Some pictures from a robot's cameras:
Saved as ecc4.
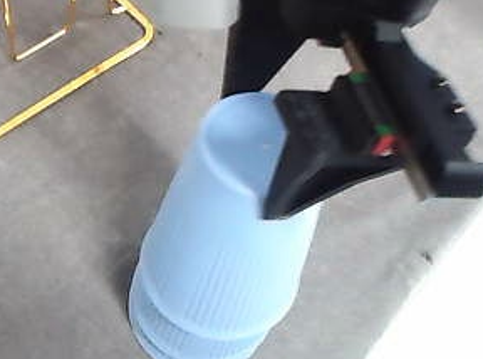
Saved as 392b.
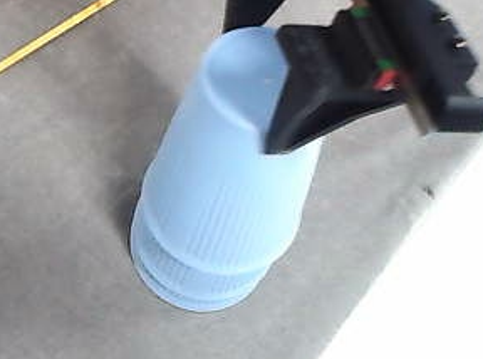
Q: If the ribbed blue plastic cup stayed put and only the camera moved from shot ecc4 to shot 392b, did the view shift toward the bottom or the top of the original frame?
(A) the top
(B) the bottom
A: (B)
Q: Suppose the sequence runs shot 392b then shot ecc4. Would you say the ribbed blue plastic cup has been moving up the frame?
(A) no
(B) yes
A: (A)
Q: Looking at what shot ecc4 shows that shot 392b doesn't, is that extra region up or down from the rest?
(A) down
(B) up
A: (B)
